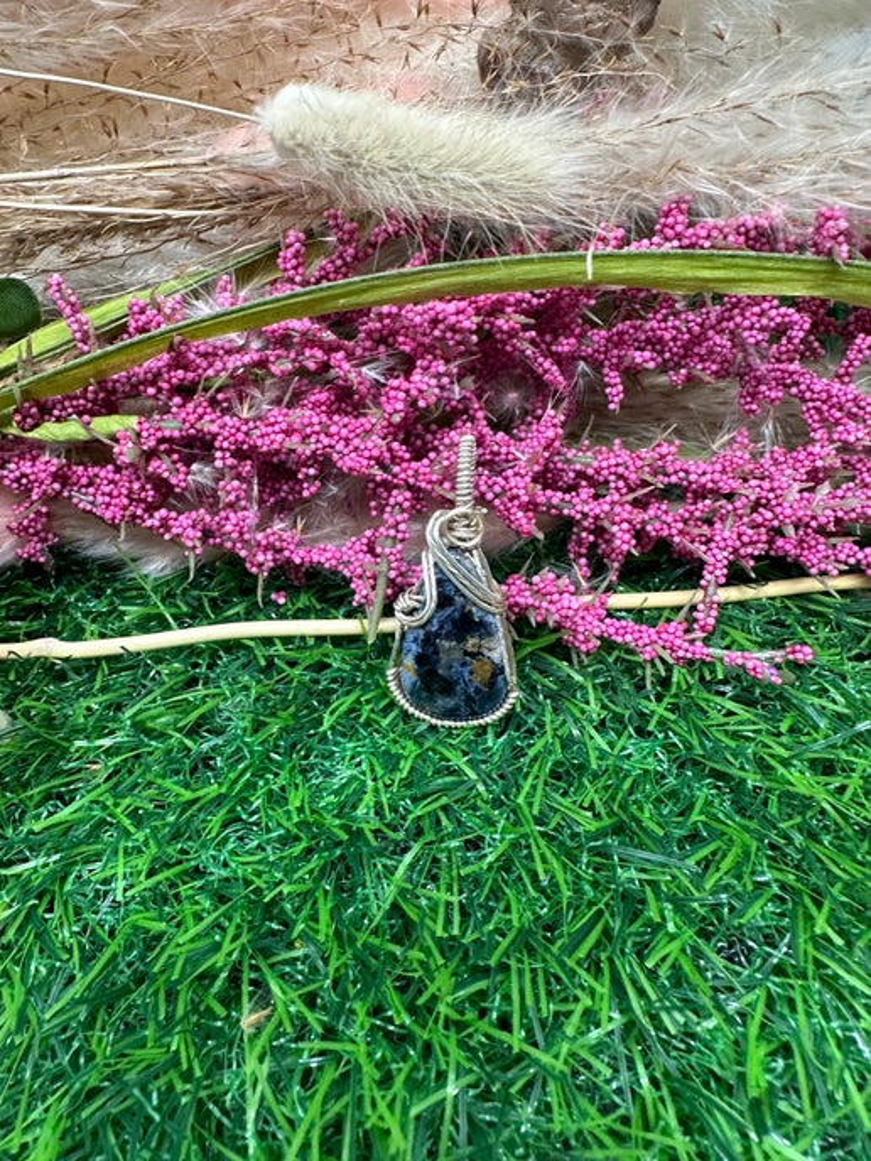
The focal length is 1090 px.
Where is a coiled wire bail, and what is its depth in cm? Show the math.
Position in the image: (465, 507)
Opposite edges: (461, 547), (468, 436)
Span in pixels = √((468 - 461)² + (547 - 436)²) = 111 px
Real span ≈ 1.8 cm
Depth = focal length · real span / span in pixels = 1090 · 1.8 / 111 = 17.7 cm
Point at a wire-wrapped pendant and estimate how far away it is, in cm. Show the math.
Position in the image: (453, 621)
Opposite edges: (453, 723), (466, 436)
Span in pixels = √((466 - 453)² + (723 - 436)²) = 287 px
Real span ≈ 4.7 cm
Depth = focal length · real span / span in pixels = 1090 · 4.7 / 287 = 17.9 cm
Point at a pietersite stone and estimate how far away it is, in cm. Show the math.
Position in the image: (456, 657)
Opposite edges: (454, 549), (456, 721)
Span in pixels = √((456 - 454)² + (721 - 549)²) = 172 px
Real span ≈ 2.8 cm
Depth = focal length · real span / span in pixels = 1090 · 2.8 / 172 = 17.7 cm
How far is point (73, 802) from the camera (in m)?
0.176
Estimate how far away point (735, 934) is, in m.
0.155
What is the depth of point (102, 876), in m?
0.164
